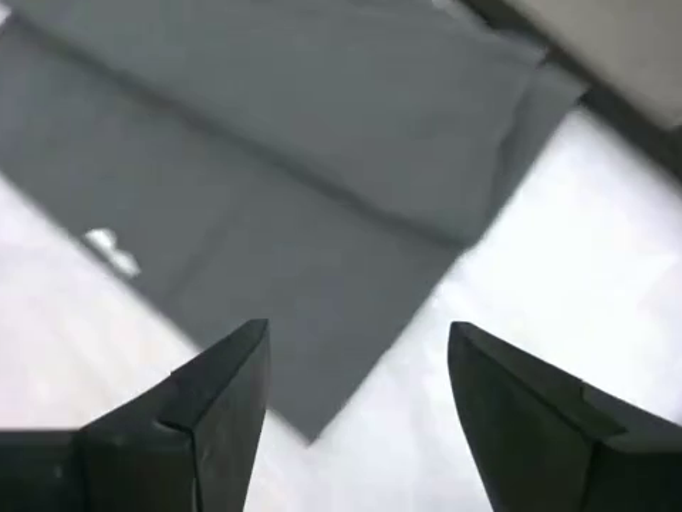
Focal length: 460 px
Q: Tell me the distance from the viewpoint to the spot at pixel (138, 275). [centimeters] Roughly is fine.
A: Around 39 centimeters
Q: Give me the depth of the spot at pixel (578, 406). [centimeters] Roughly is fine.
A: Around 7 centimeters
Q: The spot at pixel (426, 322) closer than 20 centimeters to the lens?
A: No
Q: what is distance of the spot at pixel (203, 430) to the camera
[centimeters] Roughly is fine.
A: Around 6 centimeters
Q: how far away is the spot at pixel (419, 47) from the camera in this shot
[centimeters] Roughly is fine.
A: Around 38 centimeters
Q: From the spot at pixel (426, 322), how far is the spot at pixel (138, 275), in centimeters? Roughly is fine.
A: Around 25 centimeters
